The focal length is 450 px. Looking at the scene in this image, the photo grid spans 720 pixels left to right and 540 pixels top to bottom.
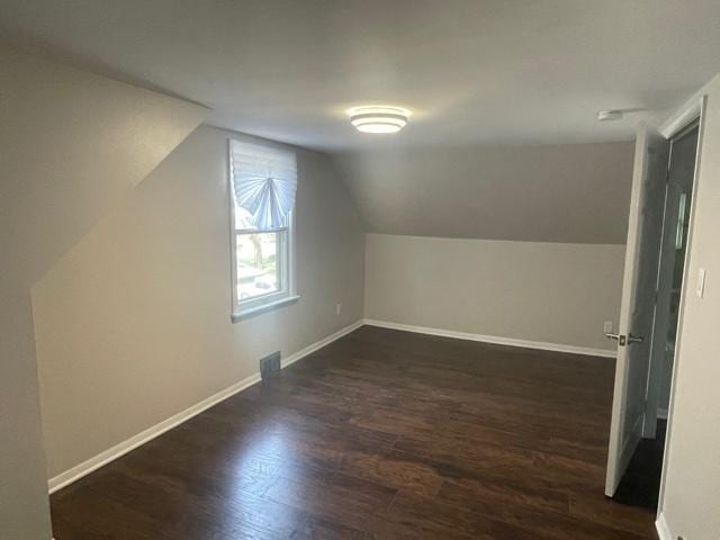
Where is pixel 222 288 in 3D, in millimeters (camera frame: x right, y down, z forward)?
(-1041, 140, 3412)

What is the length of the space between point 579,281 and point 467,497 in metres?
3.11

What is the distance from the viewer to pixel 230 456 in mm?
2703

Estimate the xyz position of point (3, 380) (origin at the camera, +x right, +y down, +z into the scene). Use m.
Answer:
(-1.31, 0.41, 1.67)

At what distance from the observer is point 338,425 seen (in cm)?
312

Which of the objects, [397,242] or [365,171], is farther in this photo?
[397,242]

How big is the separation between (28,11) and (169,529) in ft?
6.89

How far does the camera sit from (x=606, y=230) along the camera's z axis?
4.35 m

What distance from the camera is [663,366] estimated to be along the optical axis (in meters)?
3.20

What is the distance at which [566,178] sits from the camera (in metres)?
3.89

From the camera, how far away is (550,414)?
11.0ft

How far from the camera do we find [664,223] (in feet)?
9.70

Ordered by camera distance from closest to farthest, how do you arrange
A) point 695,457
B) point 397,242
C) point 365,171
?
point 695,457 → point 365,171 → point 397,242

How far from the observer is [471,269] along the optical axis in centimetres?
519

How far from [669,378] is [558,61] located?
273cm

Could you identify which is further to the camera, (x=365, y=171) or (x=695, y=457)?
(x=365, y=171)

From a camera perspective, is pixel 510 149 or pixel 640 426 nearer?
pixel 640 426

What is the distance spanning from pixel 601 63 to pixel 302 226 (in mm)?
3087

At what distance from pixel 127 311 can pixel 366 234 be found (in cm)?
334

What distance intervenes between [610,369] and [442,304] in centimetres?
184

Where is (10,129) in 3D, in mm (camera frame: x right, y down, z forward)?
(-1235, -495, 1597)

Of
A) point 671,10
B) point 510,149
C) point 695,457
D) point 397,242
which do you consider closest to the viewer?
point 671,10

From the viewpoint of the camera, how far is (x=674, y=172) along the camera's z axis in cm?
300
